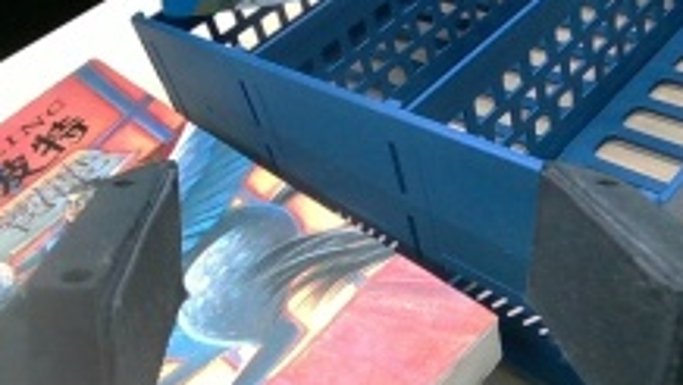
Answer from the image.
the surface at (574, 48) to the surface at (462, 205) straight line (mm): 116
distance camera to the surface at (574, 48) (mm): 286
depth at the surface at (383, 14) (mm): 332
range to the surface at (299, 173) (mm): 282
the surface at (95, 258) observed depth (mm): 73
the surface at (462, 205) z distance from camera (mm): 210
